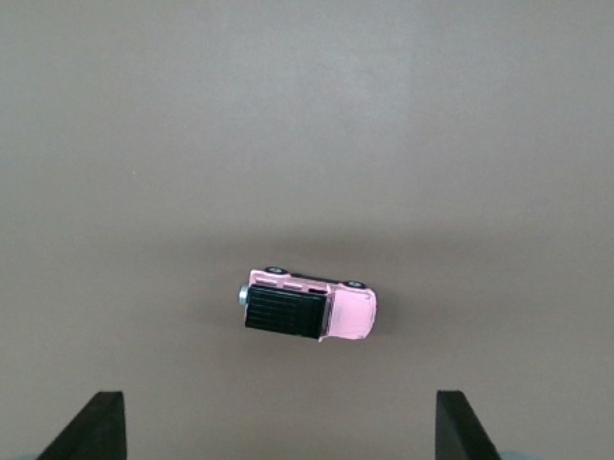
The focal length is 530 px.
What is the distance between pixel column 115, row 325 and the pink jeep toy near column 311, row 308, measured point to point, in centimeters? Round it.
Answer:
22 centimeters
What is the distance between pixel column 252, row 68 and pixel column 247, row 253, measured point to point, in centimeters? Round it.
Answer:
18 centimeters
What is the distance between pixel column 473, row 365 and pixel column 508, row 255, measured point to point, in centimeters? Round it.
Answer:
12 centimeters
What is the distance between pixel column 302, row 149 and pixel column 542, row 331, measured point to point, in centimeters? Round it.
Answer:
30 centimeters
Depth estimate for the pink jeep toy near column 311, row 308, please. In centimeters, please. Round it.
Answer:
49 centimeters
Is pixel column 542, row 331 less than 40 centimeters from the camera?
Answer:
no
